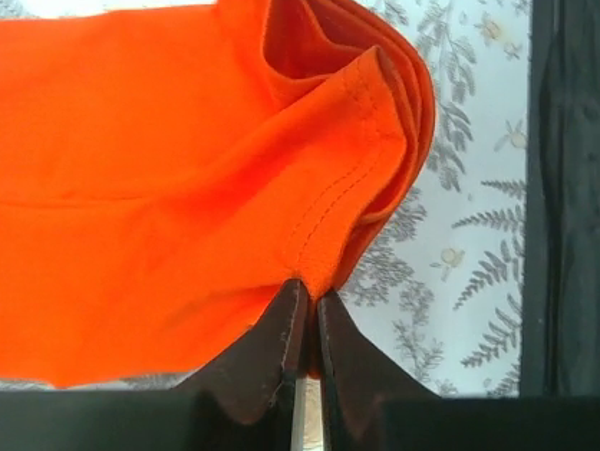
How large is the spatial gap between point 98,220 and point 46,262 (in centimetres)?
3.7

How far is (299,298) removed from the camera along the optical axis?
0.127m

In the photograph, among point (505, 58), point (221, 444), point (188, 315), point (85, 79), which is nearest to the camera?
point (221, 444)

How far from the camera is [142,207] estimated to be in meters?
0.296

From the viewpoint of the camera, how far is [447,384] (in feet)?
0.944

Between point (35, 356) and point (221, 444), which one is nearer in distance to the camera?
point (221, 444)

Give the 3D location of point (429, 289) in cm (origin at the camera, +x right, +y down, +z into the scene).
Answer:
(6.9, 3.4, 29.5)

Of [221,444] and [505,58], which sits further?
[505,58]

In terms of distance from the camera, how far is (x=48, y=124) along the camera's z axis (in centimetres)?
33.3

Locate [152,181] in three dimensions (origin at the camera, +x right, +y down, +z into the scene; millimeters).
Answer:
(-80, -24, 311)

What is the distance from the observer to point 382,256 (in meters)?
0.302

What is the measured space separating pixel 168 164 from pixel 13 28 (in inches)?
5.40

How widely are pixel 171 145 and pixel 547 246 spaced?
0.210 metres

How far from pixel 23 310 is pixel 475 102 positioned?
0.883ft

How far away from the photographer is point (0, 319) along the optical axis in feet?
1.004

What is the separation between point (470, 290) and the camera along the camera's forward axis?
11.50 inches

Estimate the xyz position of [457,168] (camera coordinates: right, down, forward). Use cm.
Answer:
(8.5, -3.1, 30.1)

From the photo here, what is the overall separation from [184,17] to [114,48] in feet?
0.148

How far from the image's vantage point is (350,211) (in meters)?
0.146

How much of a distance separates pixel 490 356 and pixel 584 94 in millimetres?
150

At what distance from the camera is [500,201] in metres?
0.296

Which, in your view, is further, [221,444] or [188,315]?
[188,315]

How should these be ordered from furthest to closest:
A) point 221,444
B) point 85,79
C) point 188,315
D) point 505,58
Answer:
point 85,79
point 505,58
point 188,315
point 221,444
